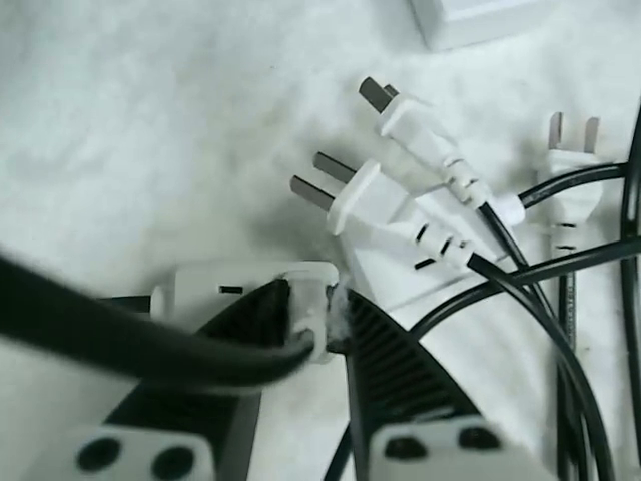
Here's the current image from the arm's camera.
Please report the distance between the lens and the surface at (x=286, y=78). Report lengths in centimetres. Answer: Roughly 17.7 centimetres from the viewpoint.
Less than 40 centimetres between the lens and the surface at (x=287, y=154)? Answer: yes
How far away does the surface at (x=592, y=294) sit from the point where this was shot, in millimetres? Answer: Roughly 150 millimetres from the viewpoint.
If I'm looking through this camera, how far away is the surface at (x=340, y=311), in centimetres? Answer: Looks like 12.3 centimetres.
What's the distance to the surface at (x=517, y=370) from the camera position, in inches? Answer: Looks like 5.7 inches.
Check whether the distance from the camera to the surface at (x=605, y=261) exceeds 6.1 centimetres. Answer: yes
